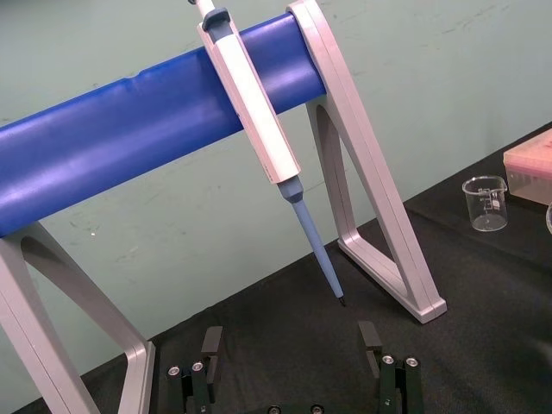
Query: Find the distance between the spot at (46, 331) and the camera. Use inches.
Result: Roughly 9.8 in
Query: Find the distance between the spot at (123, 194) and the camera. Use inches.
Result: Roughly 24.3 in
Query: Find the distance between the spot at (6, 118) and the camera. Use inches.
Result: Roughly 21.3 in
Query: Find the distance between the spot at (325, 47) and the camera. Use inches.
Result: Roughly 10.1 in
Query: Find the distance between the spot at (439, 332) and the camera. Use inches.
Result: Roughly 10.1 in
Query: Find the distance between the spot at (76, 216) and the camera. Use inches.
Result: Roughly 23.9 in
